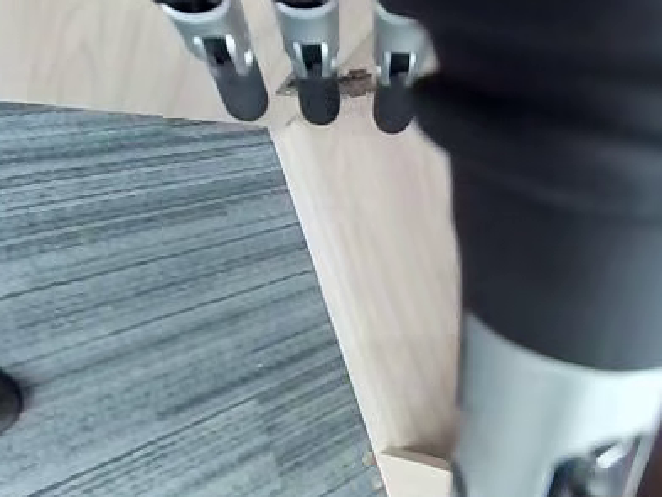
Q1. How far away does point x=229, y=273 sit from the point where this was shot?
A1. Approx. 0.585 metres.

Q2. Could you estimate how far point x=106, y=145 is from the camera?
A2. Approx. 0.557 metres.

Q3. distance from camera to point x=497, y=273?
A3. Approx. 0.059 metres.

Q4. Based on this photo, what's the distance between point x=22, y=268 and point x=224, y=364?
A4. Approx. 0.210 metres.

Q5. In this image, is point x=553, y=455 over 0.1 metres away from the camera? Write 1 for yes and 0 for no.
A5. 0

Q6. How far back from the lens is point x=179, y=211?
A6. Approx. 0.574 metres.

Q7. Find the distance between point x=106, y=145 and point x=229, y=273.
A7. Approx. 0.185 metres.

